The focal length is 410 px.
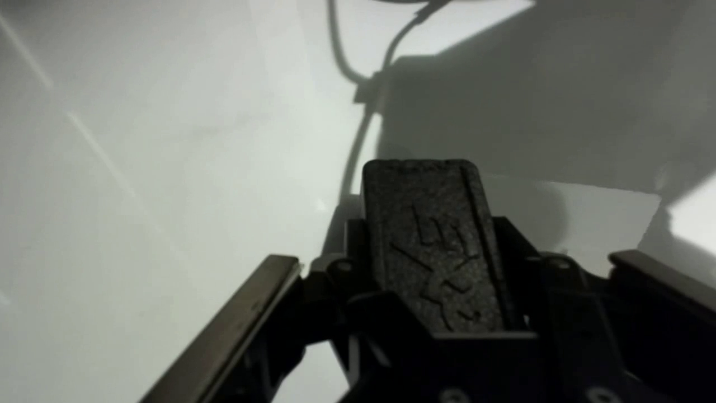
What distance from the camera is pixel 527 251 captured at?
136 mm

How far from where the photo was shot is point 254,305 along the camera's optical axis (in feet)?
0.33

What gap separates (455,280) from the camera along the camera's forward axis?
13.8cm

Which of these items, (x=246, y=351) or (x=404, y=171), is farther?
(x=404, y=171)

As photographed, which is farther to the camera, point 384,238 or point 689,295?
point 384,238

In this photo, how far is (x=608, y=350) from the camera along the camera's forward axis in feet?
0.28

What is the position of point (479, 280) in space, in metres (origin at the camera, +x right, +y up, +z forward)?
(0.041, -0.026, 0.138)

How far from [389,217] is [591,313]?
76mm

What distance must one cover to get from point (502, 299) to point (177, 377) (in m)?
0.10

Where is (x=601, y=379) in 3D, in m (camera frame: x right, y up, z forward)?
(0.044, -0.032, 0.074)

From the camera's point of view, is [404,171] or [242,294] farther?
[404,171]

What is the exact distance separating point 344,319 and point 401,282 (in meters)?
0.03

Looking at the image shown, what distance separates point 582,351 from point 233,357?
7.1 cm

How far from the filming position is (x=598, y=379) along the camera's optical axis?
0.242 ft

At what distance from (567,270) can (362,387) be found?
2.95 inches

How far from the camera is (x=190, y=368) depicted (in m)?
0.08

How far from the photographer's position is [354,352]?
10.4cm

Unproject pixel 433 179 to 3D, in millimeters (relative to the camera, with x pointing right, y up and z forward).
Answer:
(31, 9, 167)

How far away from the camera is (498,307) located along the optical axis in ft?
0.43

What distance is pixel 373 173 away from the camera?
0.553 ft

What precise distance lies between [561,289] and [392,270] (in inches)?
2.08
